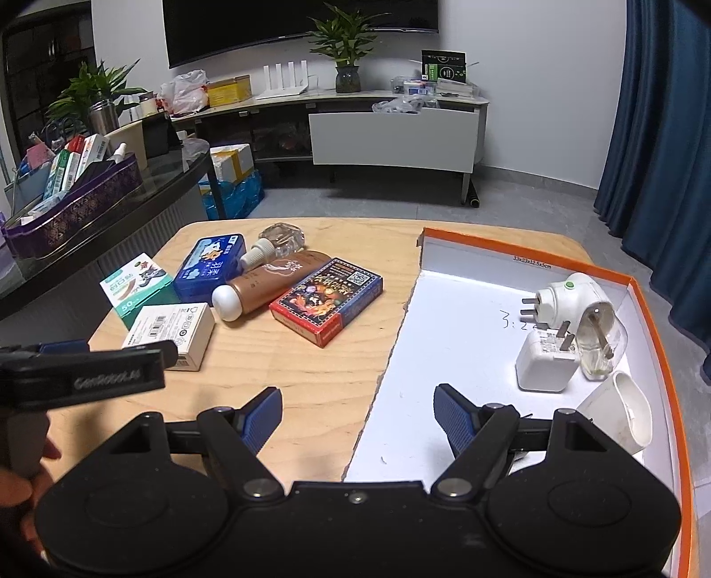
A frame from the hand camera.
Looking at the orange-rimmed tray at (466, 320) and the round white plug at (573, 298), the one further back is the orange-rimmed tray.
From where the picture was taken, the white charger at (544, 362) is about 19.6 cm away.
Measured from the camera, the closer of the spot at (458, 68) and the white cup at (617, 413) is the white cup at (617, 413).
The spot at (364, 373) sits 24.4 cm from the camera.
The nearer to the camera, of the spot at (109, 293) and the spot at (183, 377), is the spot at (183, 377).
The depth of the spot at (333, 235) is 39.2 cm.
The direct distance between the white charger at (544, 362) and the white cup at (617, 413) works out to 6.6 cm.
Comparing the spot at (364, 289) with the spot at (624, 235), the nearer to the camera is the spot at (364, 289).
